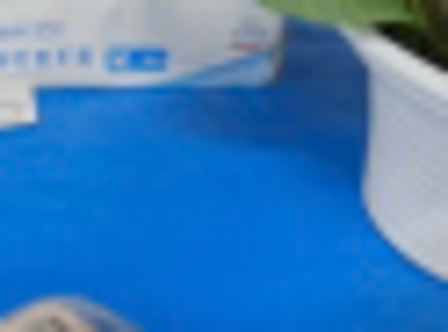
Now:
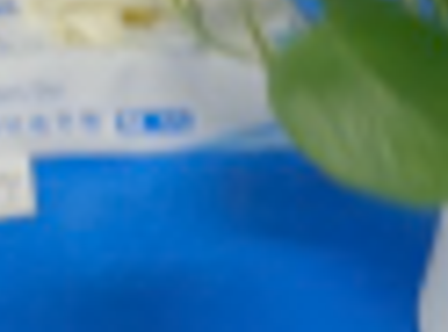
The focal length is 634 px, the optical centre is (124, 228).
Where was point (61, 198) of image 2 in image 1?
[58, 119]
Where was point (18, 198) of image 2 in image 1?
[23, 115]
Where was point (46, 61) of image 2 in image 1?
[50, 4]
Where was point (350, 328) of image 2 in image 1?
[305, 201]
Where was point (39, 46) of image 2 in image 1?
out of view
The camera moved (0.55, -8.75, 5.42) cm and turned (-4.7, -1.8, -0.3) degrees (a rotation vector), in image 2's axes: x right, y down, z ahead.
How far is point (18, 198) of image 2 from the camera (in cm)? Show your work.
In image 1: (23, 115)
Lens distortion: small
Without the rotation = (23, 115) rotated by (4.7, 1.8, 0.3) degrees = (42, 61)
Parallax in y = 61 - 198 = -137 px
Pixels from centre = 61 - 228 = -167 px
Depth = (focal length * move down - pixels from centre * move ahead) / parallax = (634 * (-8.75) - (-167) * 5.42) / (-137) = (-5547.5 - (-905.14)) / (-137) = -4642.36 / (-137) = 33.9 cm
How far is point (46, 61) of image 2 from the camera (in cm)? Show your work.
In image 1: (50, 4)
Lens distortion: too large to triangulate
Depth: about 31.9 cm
